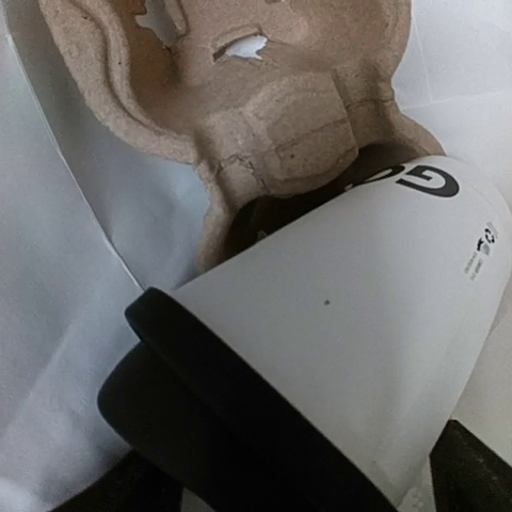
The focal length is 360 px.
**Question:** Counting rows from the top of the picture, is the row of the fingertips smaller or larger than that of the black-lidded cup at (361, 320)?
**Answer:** larger

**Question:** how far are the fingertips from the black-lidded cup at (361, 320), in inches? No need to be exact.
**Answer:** approx. 2 in

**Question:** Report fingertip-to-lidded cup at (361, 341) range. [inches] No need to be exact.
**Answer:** approx. 2 in

